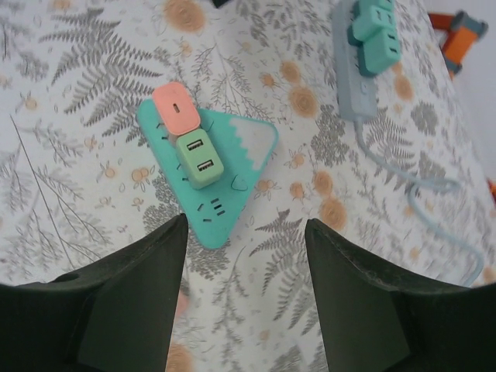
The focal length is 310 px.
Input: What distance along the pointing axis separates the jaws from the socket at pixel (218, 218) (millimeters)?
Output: The socket at pixel (218, 218): 76 mm.
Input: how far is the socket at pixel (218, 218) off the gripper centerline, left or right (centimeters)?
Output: I'd say 2.8 cm to the left.
